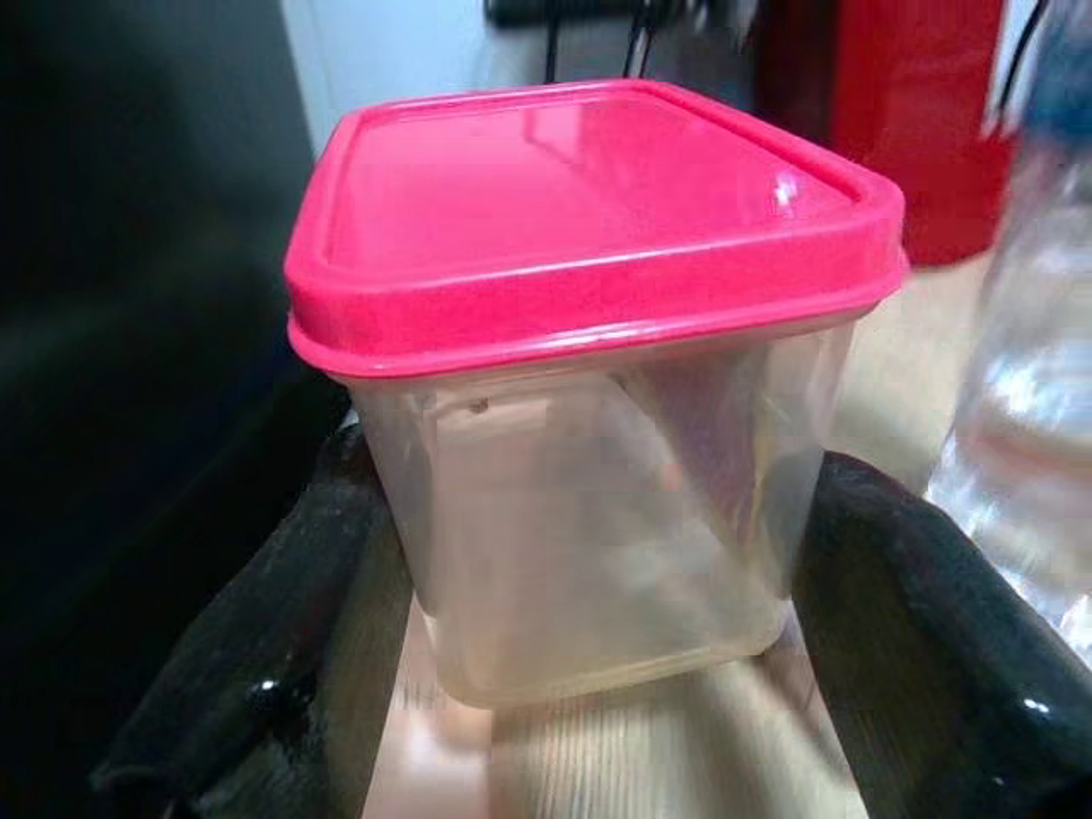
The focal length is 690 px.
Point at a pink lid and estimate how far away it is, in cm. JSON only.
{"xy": [589, 214], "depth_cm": 7.3}
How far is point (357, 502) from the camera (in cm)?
7.5
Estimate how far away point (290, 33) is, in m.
0.460
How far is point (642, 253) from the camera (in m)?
0.062
